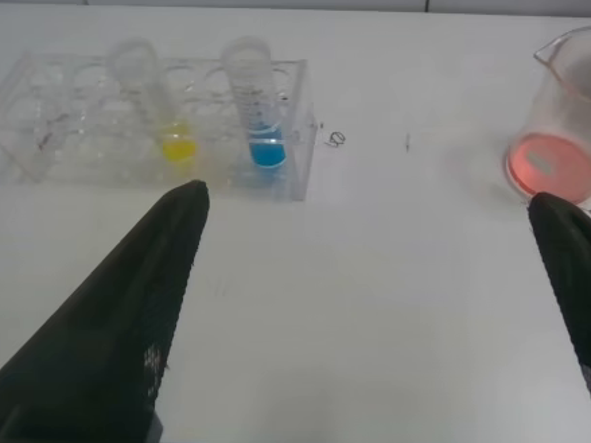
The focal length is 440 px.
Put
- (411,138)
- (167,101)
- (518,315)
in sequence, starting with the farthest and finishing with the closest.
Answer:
(411,138) > (167,101) > (518,315)

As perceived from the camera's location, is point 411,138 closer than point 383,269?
No

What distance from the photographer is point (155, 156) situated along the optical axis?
1.288 feet

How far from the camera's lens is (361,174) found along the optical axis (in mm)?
363

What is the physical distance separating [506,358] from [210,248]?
22.4cm

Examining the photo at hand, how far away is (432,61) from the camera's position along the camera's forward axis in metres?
0.427

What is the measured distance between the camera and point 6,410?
0.065 m

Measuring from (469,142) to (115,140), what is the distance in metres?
0.315

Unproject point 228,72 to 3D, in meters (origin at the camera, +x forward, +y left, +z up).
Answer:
(0.275, 0.041, 0.093)

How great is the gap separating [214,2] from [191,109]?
0.229 m

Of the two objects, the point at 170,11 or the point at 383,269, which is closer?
the point at 383,269

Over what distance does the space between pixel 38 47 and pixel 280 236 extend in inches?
15.02

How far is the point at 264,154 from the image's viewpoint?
330mm

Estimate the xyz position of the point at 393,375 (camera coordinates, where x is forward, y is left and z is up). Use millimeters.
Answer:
(275, -63, -98)

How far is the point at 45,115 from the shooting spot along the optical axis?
0.440 meters

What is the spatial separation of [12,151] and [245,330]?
0.288m

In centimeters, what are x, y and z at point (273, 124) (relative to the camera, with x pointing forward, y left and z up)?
(30.5, 1.4, 6.7)

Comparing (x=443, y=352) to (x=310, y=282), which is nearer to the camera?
(x=443, y=352)

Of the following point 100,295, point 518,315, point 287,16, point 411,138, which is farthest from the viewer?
point 287,16

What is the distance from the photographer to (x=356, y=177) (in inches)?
14.27

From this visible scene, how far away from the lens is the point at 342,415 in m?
0.267

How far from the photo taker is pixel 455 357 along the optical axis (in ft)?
0.906

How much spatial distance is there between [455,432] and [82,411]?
0.247m
